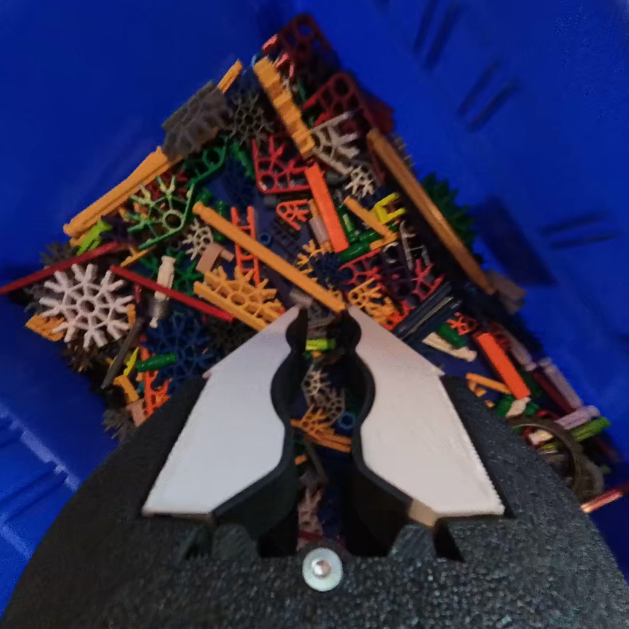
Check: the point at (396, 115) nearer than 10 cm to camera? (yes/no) no
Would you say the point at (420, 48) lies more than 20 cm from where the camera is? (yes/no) no
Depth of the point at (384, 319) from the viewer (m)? 0.163 m
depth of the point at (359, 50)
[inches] 5.4 in
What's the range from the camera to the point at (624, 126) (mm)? 75 mm
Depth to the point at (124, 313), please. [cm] 17.4 cm
